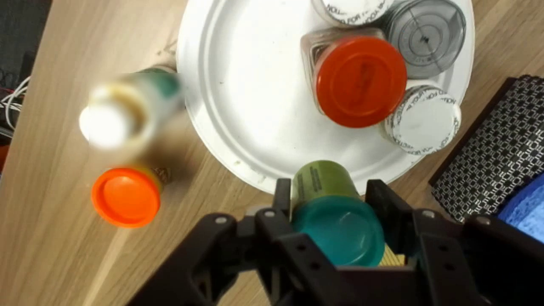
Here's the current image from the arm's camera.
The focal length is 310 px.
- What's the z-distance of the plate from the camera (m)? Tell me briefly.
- Somewhere near 0.256m.
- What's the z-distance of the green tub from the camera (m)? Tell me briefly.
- Somewhere near 0.146m.
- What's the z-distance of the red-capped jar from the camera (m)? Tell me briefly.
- Somewhere near 0.147m.
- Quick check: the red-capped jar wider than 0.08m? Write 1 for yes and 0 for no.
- 0
